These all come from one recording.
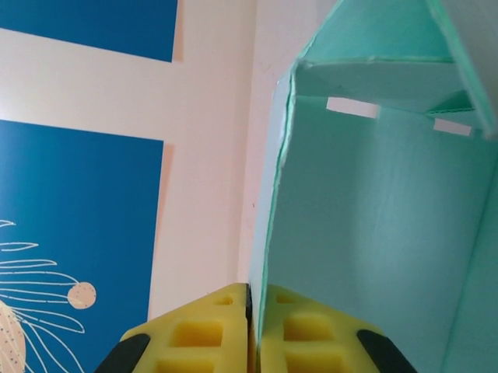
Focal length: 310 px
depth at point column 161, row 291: 45.0 centimeters
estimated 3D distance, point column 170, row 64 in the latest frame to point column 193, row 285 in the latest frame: 34.6 centimeters
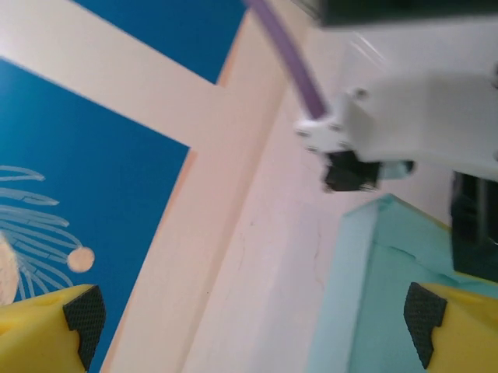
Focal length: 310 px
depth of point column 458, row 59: 28.6 centimeters
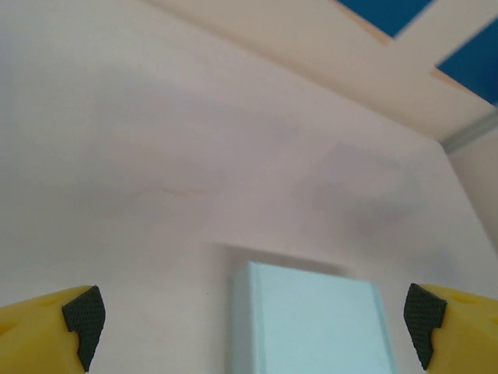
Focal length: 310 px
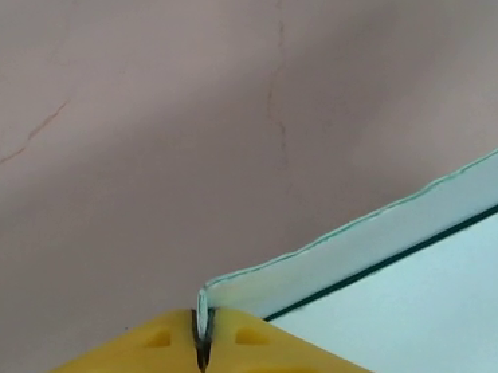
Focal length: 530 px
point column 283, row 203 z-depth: 24.6 centimeters
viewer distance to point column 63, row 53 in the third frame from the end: 45.4 centimeters
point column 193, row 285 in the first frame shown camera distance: 46.3 centimeters
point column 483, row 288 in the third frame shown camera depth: 52.1 centimeters
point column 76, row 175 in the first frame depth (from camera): 42.9 centimeters
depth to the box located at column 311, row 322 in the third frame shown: 25.6 centimeters
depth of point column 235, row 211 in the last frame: 24.2 centimeters
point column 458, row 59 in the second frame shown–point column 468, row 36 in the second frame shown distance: 2.4 centimeters
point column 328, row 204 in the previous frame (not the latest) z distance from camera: 41.2 centimeters
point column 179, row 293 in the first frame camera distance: 45.7 centimeters
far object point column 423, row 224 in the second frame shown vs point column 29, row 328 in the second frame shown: point column 423, row 224 in the second frame shown
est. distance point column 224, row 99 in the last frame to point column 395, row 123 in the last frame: 8.7 centimeters
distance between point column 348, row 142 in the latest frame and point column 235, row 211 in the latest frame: 6.8 centimeters
